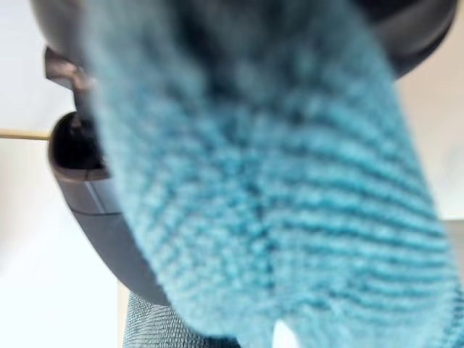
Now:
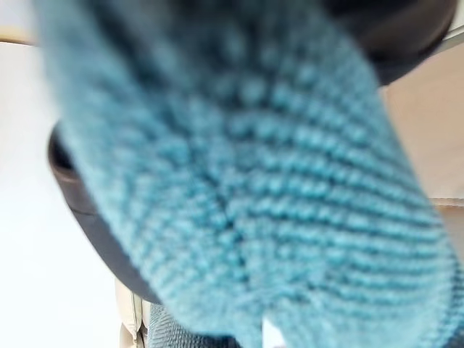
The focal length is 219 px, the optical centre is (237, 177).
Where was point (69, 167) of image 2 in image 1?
on the gripper
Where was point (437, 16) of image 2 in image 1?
on the gripper
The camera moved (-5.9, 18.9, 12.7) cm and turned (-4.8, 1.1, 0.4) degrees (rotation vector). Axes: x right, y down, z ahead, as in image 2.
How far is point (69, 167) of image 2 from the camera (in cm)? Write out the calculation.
Match in image 1: it moves with the camera, so can't triangulate
Estimated depth ≈ 6.0 cm
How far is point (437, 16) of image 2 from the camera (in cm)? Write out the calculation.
Match in image 1: it moves with the camera, so can't triangulate
Estimated depth ≈ 4.3 cm
